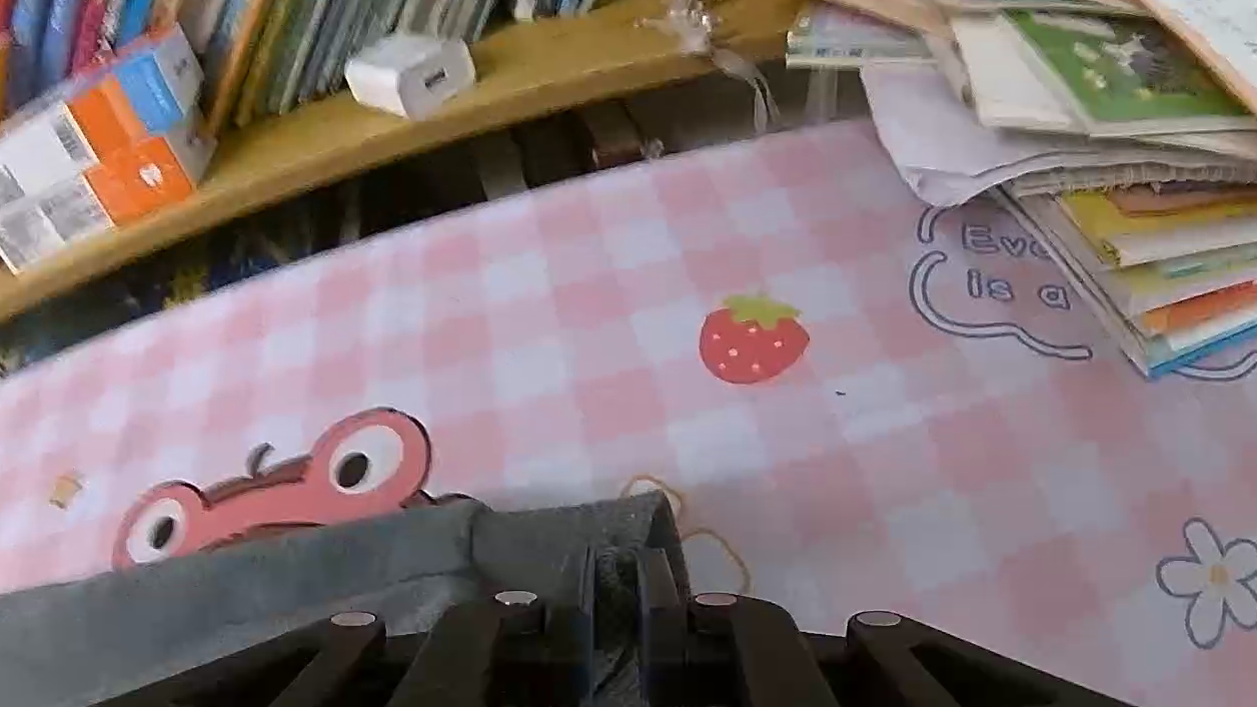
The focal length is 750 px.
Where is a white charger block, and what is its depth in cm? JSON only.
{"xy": [411, 74], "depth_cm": 30.7}
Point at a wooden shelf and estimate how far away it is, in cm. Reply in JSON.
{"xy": [474, 97], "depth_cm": 32.7}
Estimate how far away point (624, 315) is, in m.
0.27
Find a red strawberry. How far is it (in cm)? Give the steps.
Pixel: (752, 339)
Endpoints: (699, 339), (810, 339)
Span in pixels = 810 - 699 = 111 px
True span ≈ 3.8 cm
Depth = focal length × true span / span in pixels = 750 × 3.8 / 111 = 25.7 cm
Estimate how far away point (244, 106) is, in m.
0.36
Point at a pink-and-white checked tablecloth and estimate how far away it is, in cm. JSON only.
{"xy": [594, 282], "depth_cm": 28.3}
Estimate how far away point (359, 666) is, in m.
0.08
